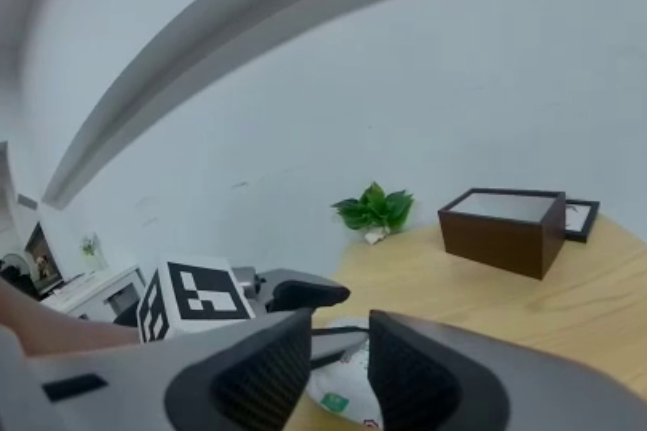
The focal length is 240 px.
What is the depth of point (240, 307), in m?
0.155
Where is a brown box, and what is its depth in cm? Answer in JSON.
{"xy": [512, 235], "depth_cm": 33.2}
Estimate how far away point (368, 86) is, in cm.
58.8
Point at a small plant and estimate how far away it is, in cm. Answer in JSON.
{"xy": [376, 213], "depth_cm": 61.1}
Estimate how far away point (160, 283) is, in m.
0.129
